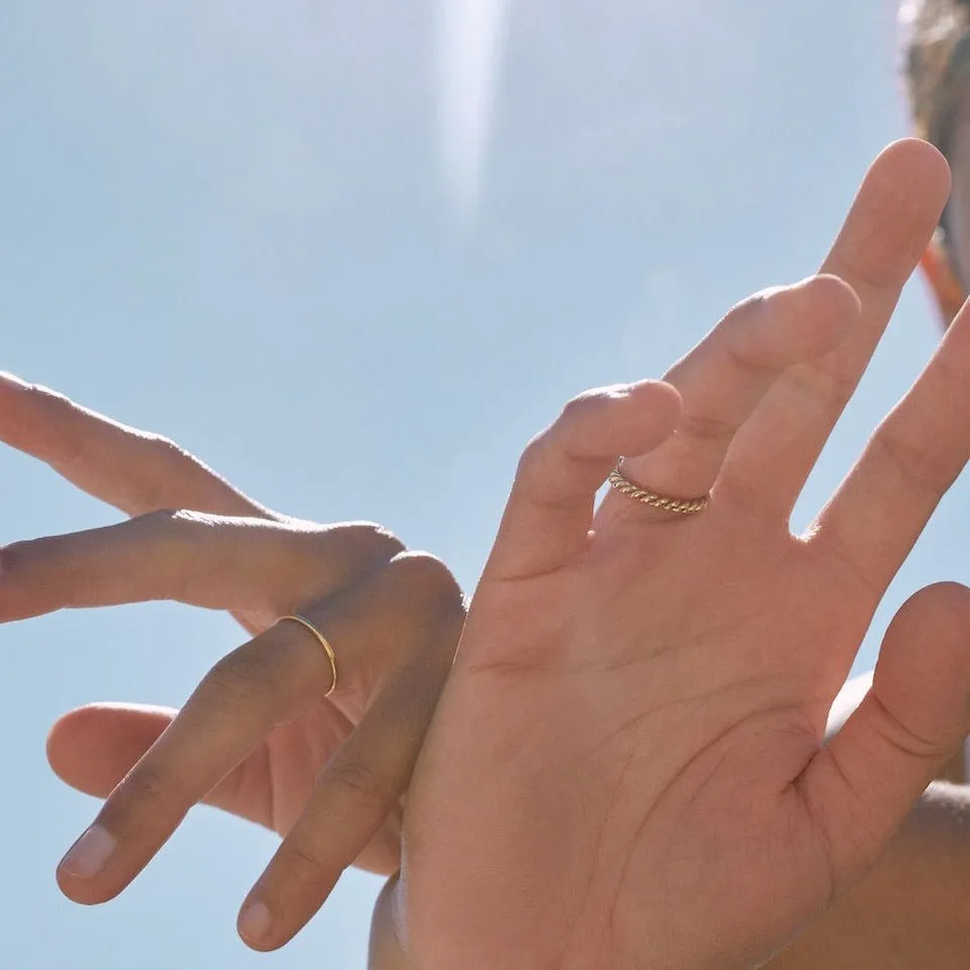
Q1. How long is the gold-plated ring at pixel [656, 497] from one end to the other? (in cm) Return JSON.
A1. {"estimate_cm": 1.9}

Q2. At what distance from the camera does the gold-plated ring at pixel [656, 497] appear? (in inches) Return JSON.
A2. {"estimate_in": 10.7}

